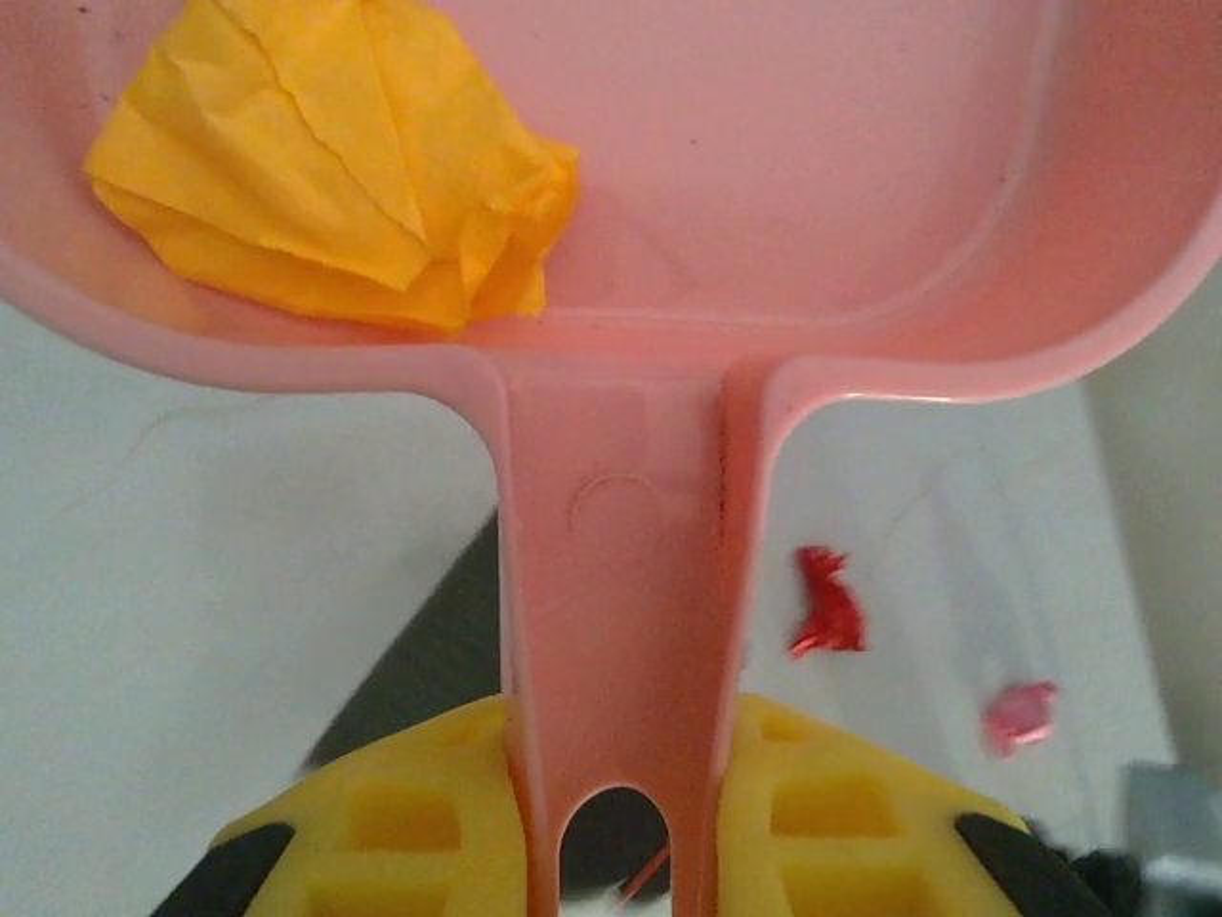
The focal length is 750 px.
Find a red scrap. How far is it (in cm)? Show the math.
Position in the image: (825, 604)
Edges: (826, 547), (826, 650)
Span in the image = 650 - 547 = 103 px
Actual span ≈ 6.5 cm
Depth = focal length * actual span / span in the image = 750 * 6.5 / 103 = 47.3 cm
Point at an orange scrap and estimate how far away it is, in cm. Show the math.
Position in the image: (335, 161)
Edges: (103, 127), (579, 185)
Span in the image = sqrt((579 - 103)^2 + (185 - 127)^2) = 480 px
Actual span ≈ 5.4 cm
Depth = focal length * actual span / span in the image = 750 * 5.4 / 480 = 8.4 cm
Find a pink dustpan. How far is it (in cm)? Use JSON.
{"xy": [631, 172], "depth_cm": 9.7}
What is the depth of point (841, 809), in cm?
7.1
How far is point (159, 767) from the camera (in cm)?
31.9
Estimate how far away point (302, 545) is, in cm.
36.0
